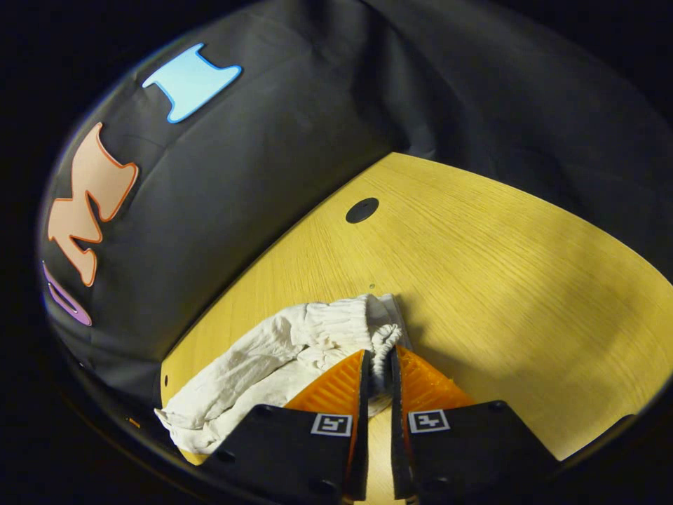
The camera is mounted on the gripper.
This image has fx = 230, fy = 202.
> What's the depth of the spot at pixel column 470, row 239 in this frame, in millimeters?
188 mm
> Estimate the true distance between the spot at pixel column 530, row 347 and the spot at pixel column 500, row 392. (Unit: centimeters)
4.0 cm
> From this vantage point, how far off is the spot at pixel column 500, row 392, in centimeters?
8.7 cm
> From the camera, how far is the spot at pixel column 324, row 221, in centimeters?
40.2 cm
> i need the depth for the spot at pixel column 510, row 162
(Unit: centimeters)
39.0 cm
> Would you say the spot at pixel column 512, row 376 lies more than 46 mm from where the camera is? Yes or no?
yes
